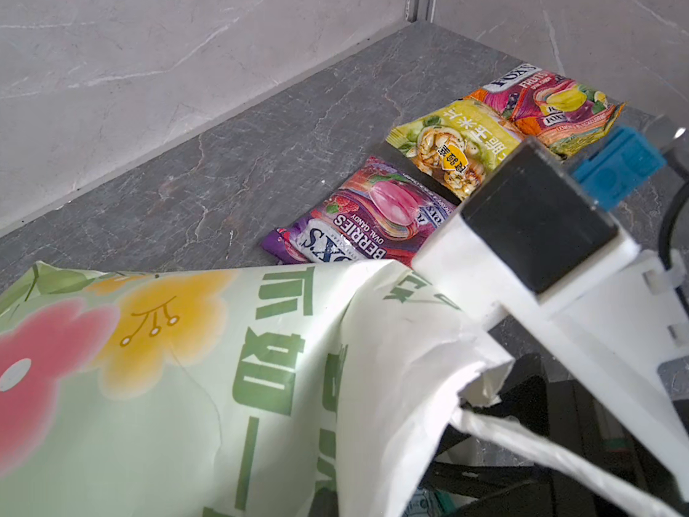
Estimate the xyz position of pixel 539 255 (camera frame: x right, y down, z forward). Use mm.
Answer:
(49, -1, 104)

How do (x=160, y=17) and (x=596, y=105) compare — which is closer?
(x=160, y=17)

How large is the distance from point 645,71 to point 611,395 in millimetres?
619

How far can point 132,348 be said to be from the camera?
13.7cm

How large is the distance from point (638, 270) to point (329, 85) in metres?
0.51

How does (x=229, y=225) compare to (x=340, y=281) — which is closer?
(x=340, y=281)

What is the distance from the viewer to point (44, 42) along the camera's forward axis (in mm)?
375

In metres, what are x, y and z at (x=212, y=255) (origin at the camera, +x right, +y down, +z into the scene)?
(-0.122, -0.002, 0.380)

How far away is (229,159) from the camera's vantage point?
46.2 cm

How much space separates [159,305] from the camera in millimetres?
146

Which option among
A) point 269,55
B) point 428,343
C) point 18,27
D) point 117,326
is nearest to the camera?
point 428,343

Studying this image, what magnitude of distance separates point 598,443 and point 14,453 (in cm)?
17.6

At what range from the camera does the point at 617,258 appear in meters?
0.10

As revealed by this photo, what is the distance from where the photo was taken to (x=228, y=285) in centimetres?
14.3

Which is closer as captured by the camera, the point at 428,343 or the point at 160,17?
the point at 428,343

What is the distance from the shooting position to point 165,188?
43.3 centimetres

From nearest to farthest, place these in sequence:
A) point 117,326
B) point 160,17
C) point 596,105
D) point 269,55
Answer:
point 117,326, point 160,17, point 596,105, point 269,55

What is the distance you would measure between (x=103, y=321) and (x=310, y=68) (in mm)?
531

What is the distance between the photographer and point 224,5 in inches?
18.95

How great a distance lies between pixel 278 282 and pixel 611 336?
0.10 meters

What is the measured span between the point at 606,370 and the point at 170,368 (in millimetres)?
124

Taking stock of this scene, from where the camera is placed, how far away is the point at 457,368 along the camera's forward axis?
87mm

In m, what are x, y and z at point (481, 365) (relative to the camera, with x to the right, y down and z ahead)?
(0.030, 0.022, 0.088)
